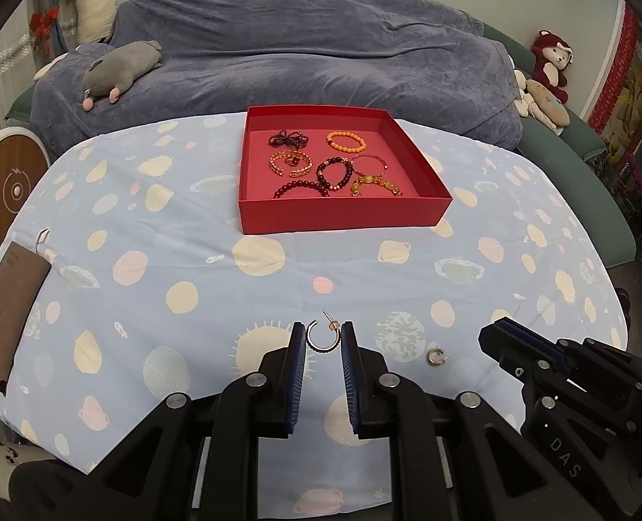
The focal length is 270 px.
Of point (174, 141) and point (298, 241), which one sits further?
point (174, 141)

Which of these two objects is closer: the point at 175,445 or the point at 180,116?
the point at 175,445

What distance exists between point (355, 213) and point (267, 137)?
0.228 meters

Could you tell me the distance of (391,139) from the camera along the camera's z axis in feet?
1.322

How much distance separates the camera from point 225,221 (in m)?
0.283

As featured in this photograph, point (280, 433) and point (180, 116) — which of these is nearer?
point (280, 433)

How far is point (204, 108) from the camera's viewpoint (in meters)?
0.727

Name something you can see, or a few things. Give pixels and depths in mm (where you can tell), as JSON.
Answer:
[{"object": "grey plush", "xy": [121, 71]}, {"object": "small gold hoop earring", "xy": [435, 356]}, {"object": "dark hoop earring", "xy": [323, 339]}, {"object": "brown card", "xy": [7, 308]}, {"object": "blue planet-print cloth", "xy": [171, 248], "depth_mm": 255}, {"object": "red tray", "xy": [343, 220], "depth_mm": 283}]

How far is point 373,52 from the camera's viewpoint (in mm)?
944

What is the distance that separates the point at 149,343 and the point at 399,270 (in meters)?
0.258

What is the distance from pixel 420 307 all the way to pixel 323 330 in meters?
0.159

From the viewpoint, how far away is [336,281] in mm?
258

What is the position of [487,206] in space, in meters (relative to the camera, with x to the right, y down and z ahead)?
(0.273, -0.089, 0.367)

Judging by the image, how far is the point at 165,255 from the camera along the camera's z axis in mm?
249

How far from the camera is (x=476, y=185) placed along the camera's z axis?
396 mm

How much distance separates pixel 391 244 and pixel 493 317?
0.488ft

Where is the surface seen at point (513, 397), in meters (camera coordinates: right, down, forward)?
(0.203, 0.145, 0.196)

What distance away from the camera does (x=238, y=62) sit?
2.669 feet
